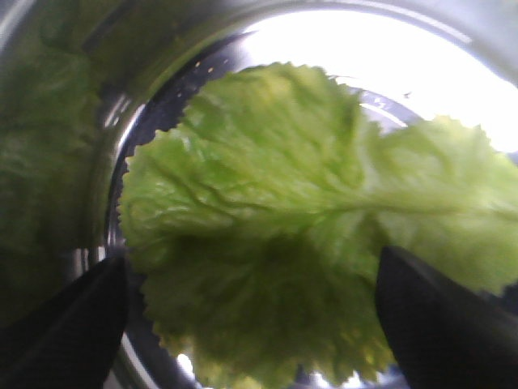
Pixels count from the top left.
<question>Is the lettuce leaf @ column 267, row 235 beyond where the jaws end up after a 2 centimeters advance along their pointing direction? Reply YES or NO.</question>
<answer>NO</answer>
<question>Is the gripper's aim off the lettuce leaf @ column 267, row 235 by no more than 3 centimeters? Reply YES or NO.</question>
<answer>YES</answer>
